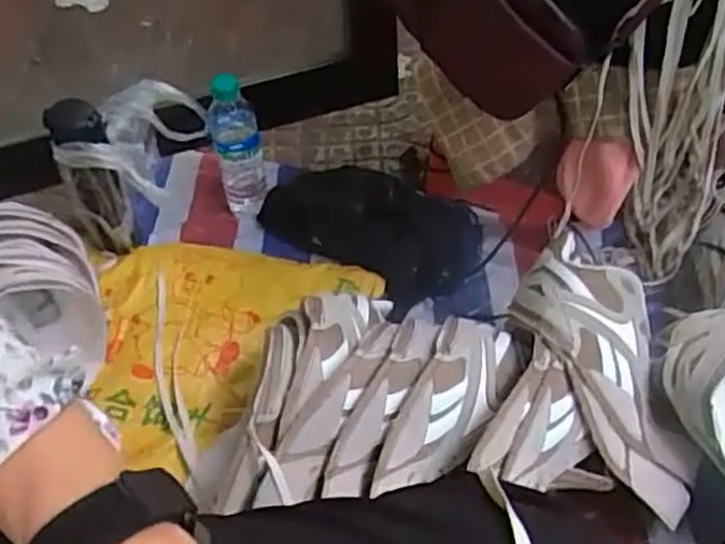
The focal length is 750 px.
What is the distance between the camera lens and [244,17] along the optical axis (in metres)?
1.422

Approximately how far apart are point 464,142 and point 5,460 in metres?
0.788

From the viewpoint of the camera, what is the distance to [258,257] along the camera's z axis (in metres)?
1.001

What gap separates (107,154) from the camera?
900 millimetres

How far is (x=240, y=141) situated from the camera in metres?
1.017

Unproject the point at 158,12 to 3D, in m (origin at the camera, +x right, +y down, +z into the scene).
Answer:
(-0.404, -0.515, 1.492)

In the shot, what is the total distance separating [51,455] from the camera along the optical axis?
0.871ft

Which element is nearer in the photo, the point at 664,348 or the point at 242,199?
the point at 664,348

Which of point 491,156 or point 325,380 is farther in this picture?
point 491,156

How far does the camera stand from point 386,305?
0.844m

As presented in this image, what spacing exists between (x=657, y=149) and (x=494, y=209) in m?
0.217

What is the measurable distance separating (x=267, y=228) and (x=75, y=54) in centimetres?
59.5

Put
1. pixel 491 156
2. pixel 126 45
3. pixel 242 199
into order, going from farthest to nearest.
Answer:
pixel 126 45
pixel 242 199
pixel 491 156

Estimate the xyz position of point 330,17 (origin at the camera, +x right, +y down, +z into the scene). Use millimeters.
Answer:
(-58, -463, 1370)

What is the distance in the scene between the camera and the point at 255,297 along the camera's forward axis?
3.186 feet

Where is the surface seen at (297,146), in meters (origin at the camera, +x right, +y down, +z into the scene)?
(-0.105, -0.203, 1.217)

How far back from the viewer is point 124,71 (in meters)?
1.340

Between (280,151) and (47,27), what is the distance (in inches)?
23.14

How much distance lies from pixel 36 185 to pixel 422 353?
61.4cm

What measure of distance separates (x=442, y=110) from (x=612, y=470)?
1.585ft

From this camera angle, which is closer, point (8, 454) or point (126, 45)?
point (8, 454)

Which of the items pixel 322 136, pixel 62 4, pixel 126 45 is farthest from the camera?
pixel 62 4

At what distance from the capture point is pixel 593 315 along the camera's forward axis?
0.727 meters
